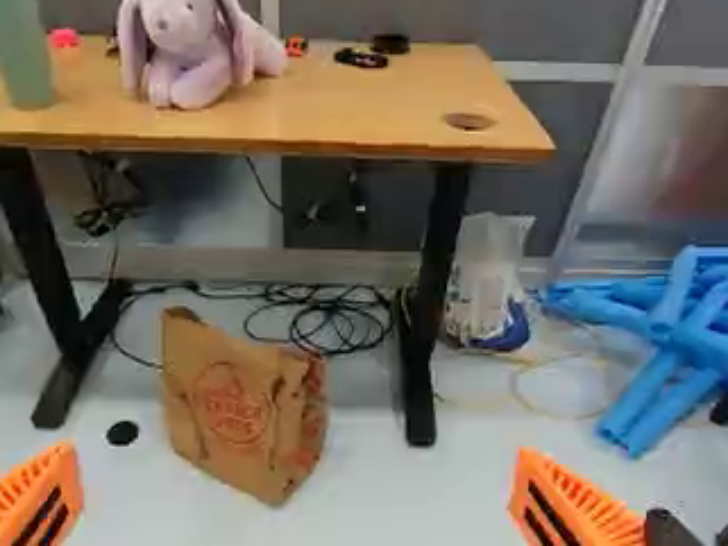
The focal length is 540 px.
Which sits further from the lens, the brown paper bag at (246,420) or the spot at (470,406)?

spot at (470,406)

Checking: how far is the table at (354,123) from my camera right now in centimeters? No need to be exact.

88

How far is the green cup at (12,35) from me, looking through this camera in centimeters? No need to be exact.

78

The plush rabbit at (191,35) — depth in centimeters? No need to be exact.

84

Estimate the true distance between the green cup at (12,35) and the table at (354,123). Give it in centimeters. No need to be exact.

52

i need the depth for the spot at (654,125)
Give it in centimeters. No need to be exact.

153

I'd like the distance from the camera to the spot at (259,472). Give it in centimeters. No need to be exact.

105

